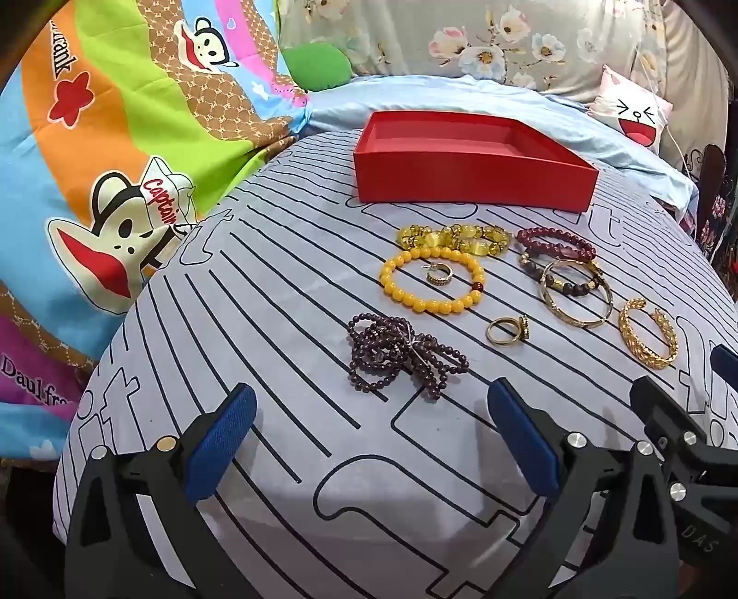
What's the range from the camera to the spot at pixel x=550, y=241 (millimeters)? roughly 198 millimeters
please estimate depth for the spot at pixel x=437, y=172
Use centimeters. roughly 21.6 centimeters
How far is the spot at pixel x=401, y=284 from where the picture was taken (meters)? roughly 0.176 meters
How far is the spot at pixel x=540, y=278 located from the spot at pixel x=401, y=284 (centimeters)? roughly 9.6 centimeters
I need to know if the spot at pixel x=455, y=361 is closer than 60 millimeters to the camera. nope
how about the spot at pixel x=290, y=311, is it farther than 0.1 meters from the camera yep
